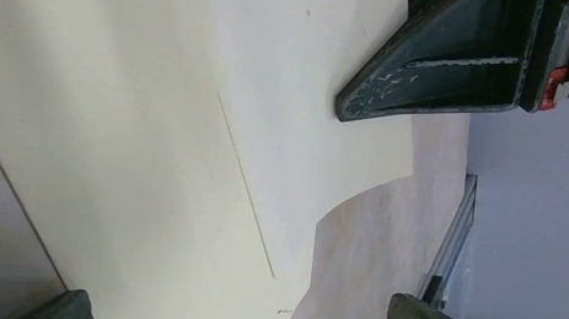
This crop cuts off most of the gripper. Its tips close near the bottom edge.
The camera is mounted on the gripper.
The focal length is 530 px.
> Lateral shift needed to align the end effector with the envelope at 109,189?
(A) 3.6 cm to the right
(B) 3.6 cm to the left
B
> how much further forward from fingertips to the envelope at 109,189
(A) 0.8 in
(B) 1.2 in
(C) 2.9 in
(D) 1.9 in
B
